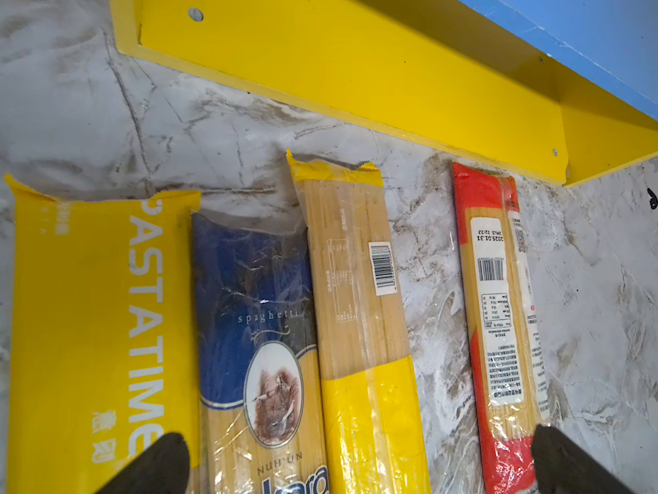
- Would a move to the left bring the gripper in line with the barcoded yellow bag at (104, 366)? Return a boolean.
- true
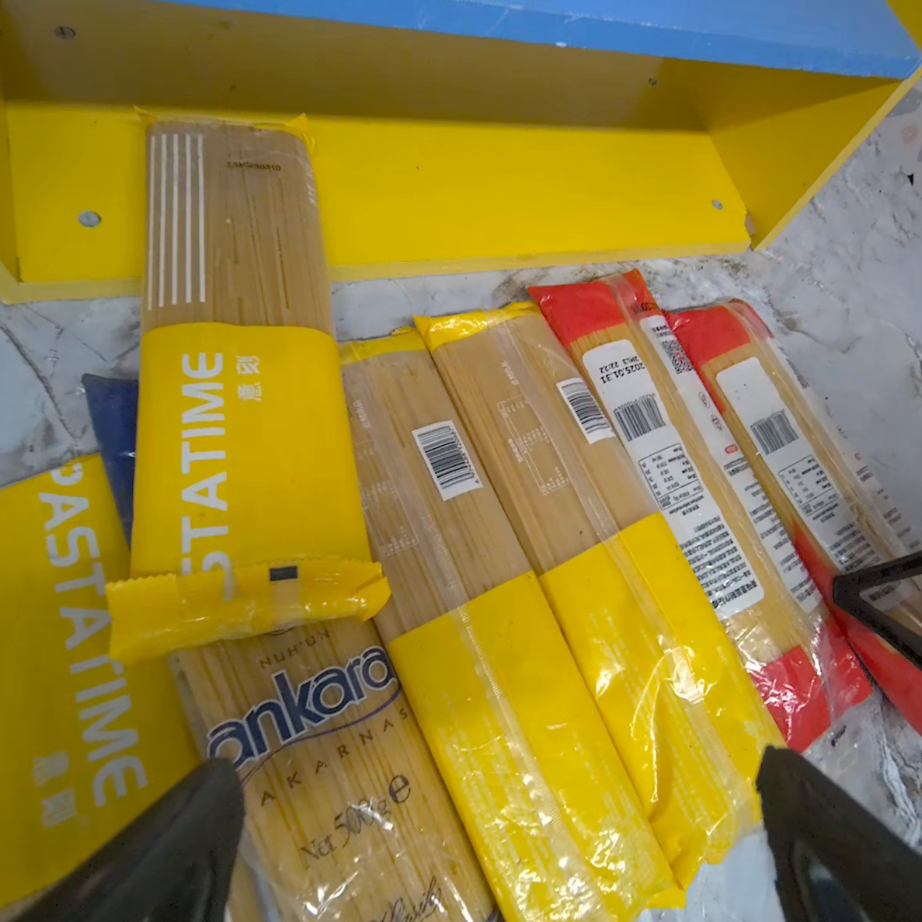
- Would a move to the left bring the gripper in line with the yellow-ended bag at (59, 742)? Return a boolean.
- true
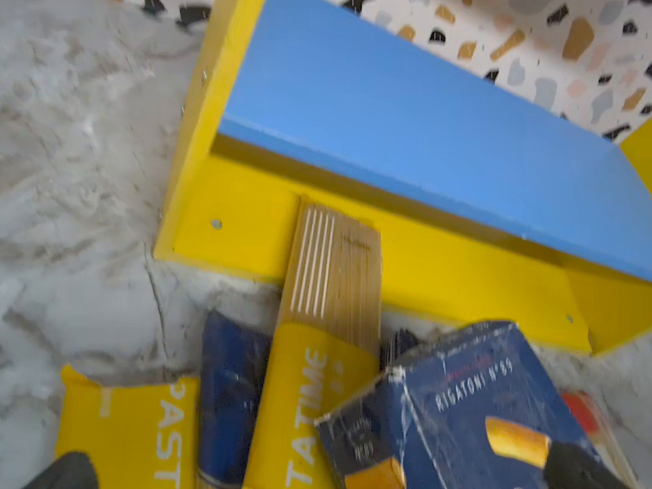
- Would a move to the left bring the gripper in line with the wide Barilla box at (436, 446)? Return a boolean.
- false
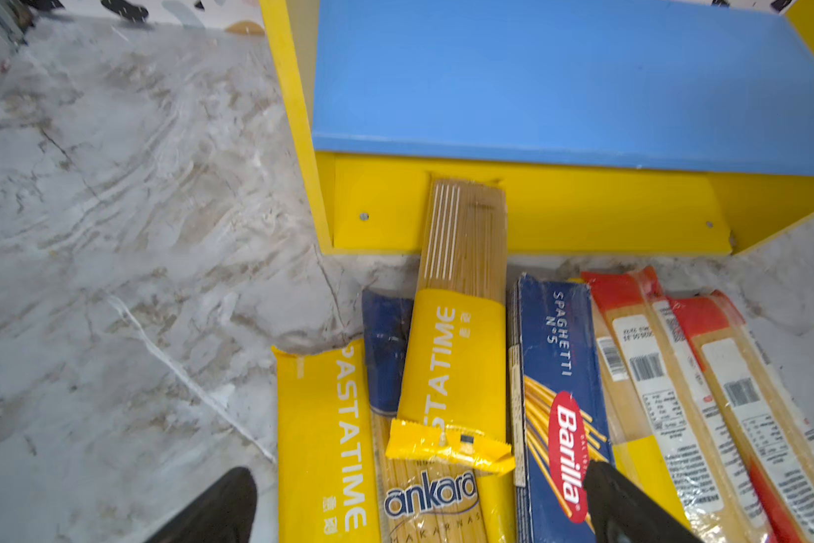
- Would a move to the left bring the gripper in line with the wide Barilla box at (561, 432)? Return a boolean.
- false
